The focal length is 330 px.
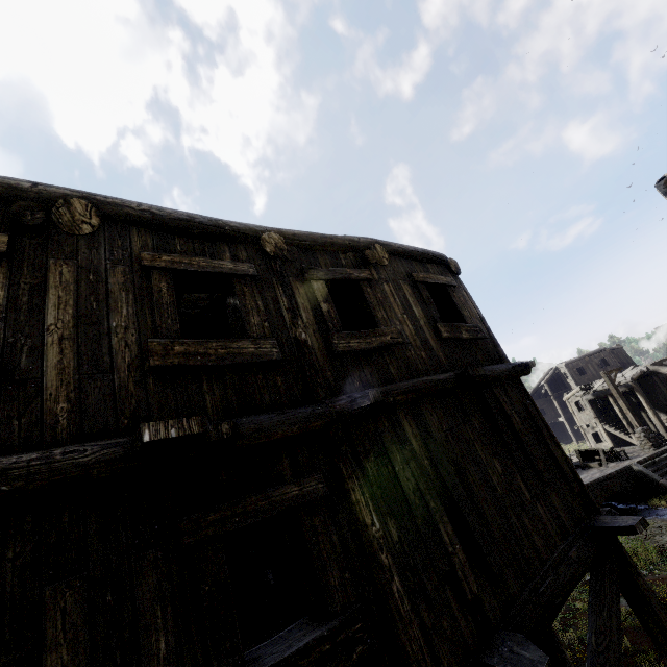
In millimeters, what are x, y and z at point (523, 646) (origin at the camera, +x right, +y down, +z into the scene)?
(1809, 2979, 3172)

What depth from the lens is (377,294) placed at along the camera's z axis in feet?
18.4

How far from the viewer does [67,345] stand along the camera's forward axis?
9.52ft

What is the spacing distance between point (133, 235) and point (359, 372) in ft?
10.5

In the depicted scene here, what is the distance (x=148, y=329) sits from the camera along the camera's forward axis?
11.0ft

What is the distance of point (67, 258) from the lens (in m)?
3.29

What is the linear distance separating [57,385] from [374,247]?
16.2 feet

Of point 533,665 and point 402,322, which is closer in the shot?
point 533,665

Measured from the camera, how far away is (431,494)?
3928 millimetres

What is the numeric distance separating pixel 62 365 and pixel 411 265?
5673mm

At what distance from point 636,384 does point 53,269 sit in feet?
112

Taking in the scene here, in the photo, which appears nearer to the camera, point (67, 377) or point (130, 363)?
point (67, 377)

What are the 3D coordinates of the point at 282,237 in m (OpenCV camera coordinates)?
(-0.76, -1.46, 5.04)

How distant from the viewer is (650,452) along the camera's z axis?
18406mm

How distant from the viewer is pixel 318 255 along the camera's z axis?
535 cm

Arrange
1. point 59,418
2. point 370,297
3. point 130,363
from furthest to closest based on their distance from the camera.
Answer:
1. point 370,297
2. point 130,363
3. point 59,418

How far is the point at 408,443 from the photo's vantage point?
4.18 m

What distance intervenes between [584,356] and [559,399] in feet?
22.1

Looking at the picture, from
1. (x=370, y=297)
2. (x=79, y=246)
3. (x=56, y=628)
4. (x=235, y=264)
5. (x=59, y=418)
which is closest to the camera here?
(x=56, y=628)

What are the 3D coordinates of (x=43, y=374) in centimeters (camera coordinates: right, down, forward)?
(-235, 33, 270)

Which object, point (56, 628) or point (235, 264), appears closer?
point (56, 628)

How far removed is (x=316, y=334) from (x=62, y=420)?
2.73m

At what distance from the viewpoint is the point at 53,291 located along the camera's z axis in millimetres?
3080
